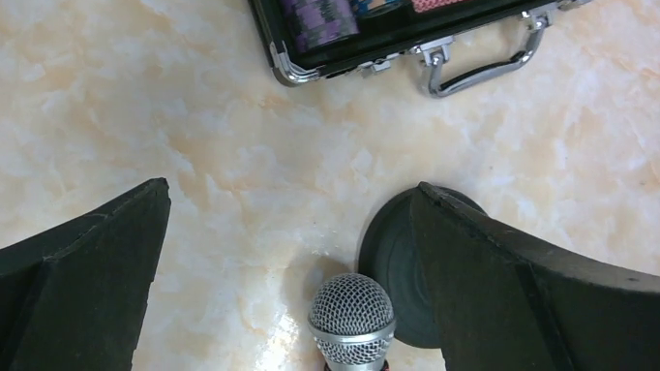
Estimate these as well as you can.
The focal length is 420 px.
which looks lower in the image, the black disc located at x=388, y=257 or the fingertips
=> the black disc located at x=388, y=257
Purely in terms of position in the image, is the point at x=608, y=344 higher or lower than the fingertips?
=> lower
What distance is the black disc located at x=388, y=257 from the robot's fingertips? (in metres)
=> 0.150 metres
